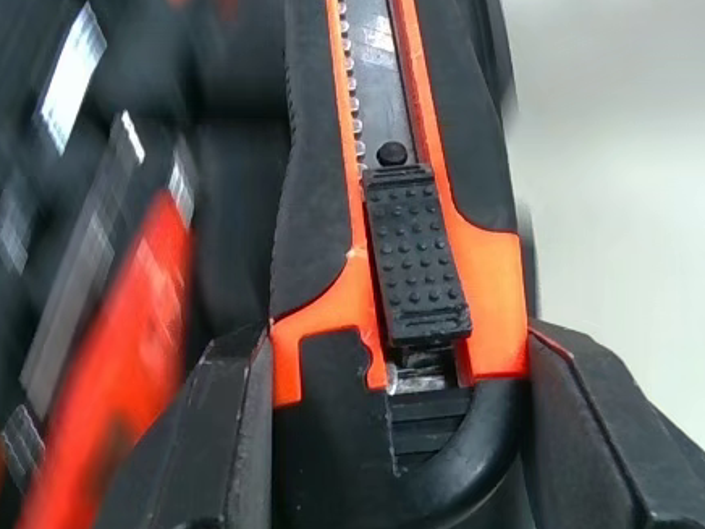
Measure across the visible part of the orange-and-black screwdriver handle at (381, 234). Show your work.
Real size ≈ 3.5 cm
Edges: (277, 234), (516, 234)
Size in the image = 516 − 277 = 239 px
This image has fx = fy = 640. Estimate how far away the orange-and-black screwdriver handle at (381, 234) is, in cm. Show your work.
Depth = focal length × real size / size in the image = 640 × 3.5 / 239 = 9.4 cm
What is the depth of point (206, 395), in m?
0.074
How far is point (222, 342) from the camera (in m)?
0.087
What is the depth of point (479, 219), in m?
0.093
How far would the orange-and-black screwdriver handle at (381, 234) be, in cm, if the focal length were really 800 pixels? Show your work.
Depth = focal length × real size / size in the image = 800 × 3.5 / 239 = 11.7 cm
